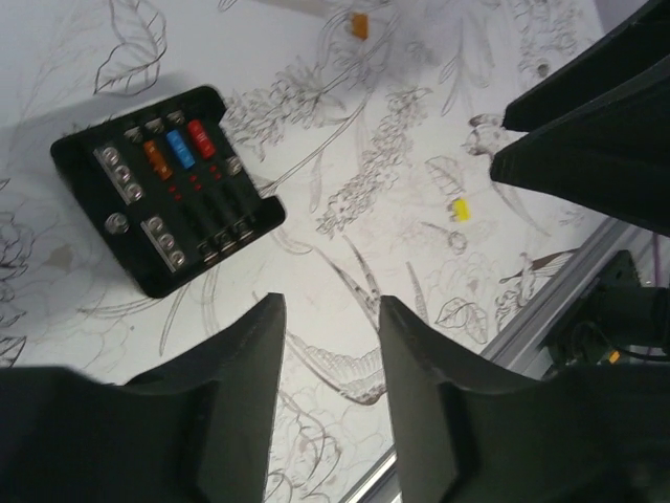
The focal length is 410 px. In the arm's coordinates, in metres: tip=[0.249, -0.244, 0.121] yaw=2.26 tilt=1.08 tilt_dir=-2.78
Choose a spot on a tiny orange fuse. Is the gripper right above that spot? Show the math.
Tiny orange fuse: at (359, 20)
Where the gripper would land: (225, 300)
Gap right in the image ≈ 0.098 m
Gap up in the image ≈ 0.216 m
Image right, in the arm's axes = (cos(yaw), sin(yaw)) = (cos(2.26), sin(2.26)) = (-0.636, 0.772)
Image up, in the arm's axes = (-sin(yaw), cos(yaw)) = (-0.772, -0.636)
Move = gap right · image right + gap up · image up = 0.098 · (-0.636, 0.772) + 0.216 · (-0.772, -0.636) = (-0.229, -0.062) m
Goal = tip + move = (0.249, -0.244) + (-0.229, -0.062) = (0.020, -0.306) m
Distance to move = √((-0.229)² + (-0.062)²) = 0.237 m
Lined up (within 0.02 m)? 0.237 ≥ 0.02, so no
